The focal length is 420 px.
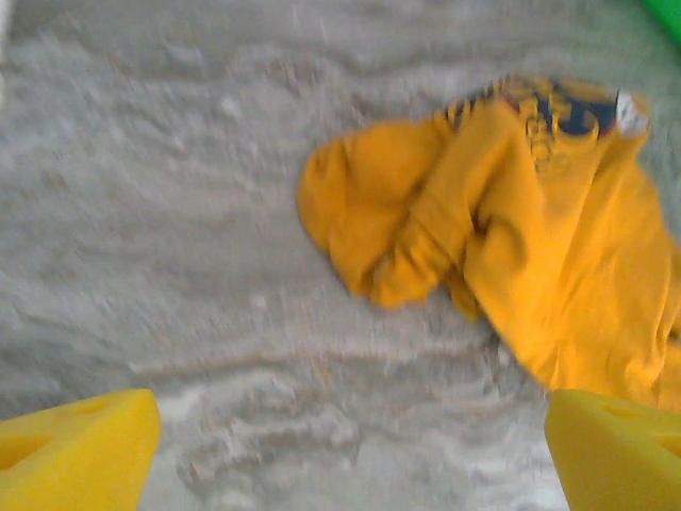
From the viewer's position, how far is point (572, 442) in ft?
0.273

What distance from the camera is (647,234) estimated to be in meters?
0.296

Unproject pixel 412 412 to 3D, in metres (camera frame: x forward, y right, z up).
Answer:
(0.264, 0.042, -0.099)

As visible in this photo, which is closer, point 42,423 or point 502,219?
point 42,423

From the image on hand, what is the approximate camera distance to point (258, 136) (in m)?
0.334

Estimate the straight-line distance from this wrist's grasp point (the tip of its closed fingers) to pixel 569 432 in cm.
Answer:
4.5

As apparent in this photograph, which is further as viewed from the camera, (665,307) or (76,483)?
(665,307)

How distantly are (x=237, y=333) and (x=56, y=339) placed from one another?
105 mm

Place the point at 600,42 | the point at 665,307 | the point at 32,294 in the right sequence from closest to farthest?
1. the point at 32,294
2. the point at 665,307
3. the point at 600,42

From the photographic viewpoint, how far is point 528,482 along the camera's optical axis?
0.259 metres

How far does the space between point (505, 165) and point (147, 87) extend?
0.283 meters

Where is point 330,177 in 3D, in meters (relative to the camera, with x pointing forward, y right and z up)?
(0.303, -0.011, 0.057)

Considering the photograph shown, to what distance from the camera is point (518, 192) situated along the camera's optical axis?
9.77 inches

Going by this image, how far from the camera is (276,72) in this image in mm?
367

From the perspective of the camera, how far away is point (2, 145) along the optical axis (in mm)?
291

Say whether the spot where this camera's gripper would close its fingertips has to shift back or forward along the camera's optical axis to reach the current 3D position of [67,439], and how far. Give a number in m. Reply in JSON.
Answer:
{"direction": "back", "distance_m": 0.025}

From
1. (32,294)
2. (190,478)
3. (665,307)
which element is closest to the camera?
(190,478)

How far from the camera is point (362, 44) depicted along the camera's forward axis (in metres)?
0.404

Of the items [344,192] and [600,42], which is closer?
[344,192]

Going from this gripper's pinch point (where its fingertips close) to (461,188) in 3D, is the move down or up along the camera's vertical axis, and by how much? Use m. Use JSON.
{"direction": "up", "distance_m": 0.077}

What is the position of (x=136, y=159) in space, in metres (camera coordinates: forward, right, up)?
(0.306, -0.154, 0.072)

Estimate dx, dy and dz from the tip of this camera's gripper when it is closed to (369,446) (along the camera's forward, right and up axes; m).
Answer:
(0.159, 0.013, -0.080)

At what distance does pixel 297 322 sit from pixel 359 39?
290mm

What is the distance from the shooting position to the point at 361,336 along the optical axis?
279 millimetres

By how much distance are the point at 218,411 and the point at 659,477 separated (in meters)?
0.228

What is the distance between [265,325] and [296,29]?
11.44 inches
